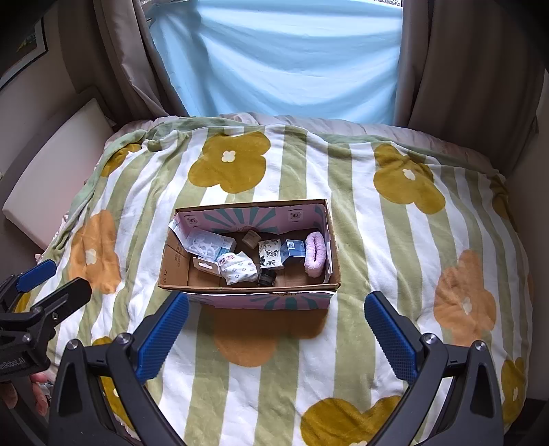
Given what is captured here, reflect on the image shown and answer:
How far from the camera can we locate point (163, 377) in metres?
0.322

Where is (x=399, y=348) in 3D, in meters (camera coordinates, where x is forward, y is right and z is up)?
(0.068, 0.053, -0.048)

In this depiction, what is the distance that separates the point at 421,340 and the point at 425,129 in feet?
3.252

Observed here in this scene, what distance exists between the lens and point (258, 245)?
46.6 cm

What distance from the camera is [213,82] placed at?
2.620 feet

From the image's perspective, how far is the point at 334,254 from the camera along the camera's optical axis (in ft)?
1.106

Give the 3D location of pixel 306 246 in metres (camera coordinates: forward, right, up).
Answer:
(0.402, 0.061, -0.024)

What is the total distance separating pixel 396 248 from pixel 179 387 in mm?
568

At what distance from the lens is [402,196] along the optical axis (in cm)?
49.7

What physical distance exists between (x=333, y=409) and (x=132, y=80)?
1.214 meters

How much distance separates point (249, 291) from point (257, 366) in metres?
0.166

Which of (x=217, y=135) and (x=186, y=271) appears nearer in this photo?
(x=186, y=271)

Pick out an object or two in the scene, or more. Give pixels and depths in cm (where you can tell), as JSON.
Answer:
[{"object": "fluffy pink scrunchie", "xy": [316, 254], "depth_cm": 39.5}, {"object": "open cardboard box", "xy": [254, 296], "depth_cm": 33.0}, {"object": "small blue carton", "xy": [293, 251], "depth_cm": 40.1}, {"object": "bed", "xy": [377, 343]}, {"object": "white patterned pouch", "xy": [240, 268], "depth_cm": 39.6}, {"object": "clear blister pack", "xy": [206, 244]}]

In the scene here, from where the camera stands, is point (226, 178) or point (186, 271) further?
point (226, 178)

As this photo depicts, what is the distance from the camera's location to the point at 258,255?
1.490ft

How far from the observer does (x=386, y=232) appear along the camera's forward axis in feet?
1.498

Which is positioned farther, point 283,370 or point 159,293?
point 159,293

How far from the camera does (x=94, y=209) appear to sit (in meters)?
0.476
